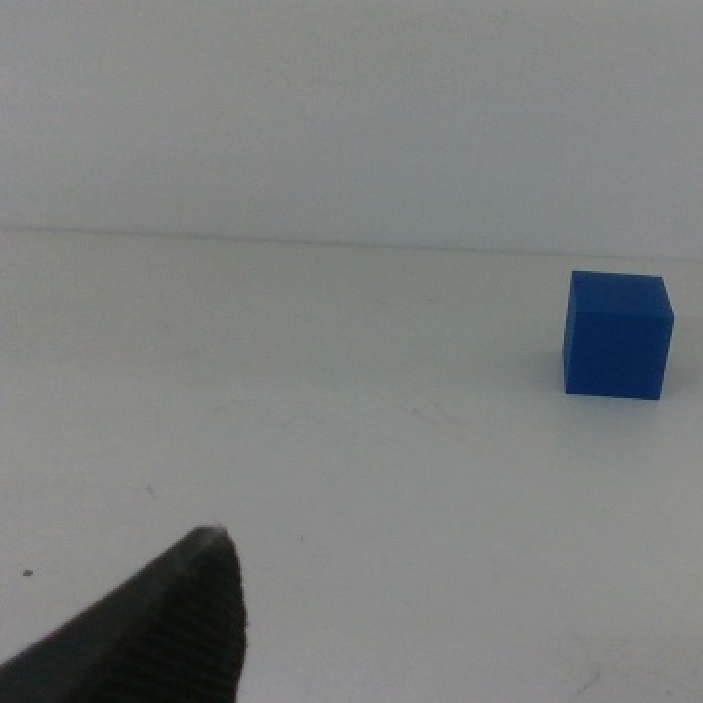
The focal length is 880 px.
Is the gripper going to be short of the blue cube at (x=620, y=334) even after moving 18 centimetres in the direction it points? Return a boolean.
true
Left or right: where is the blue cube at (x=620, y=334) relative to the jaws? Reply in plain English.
Right, no doubt.
